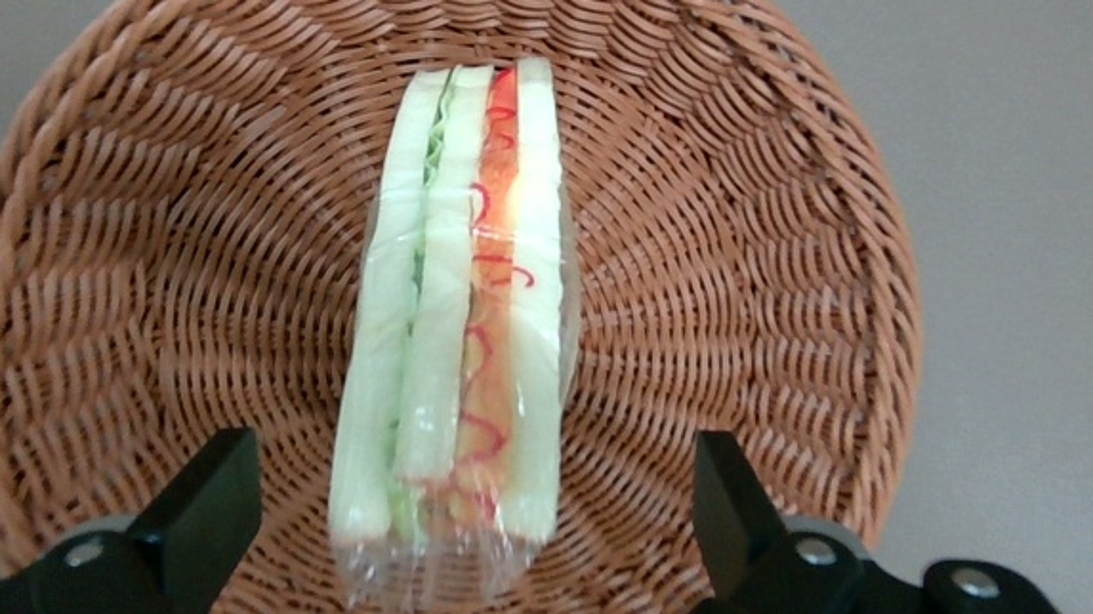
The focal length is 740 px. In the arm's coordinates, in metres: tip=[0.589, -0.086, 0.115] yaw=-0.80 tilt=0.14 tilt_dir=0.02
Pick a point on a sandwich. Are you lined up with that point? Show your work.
Sandwich: pixel (464, 365)
Where the gripper would land: (482, 441)
Offset right in the image ≈ -0.004 m
Offset up in the image ≈ 0.016 m
Image right, in the arm's axes = (cos(yaw), sin(yaw)) = (cos(-0.80), sin(-0.80)) = (0.697, -0.717)
Image up, in the arm's axes = (-sin(yaw), cos(yaw)) = (0.717, 0.697)
Move = offset right × image right + offset up × image up = -0.004 × (0.697, -0.717) + 0.016 × (0.717, 0.697) = (0.009, 0.014) m
Goal = tip + move = (0.589, -0.086) + (0.009, 0.014) = (0.598, -0.072) m
Distance to move = √(0.009² + 0.014²) = 0.017 m
Lined up (within 0.02 m)? 0.017 < 0.02, so yes
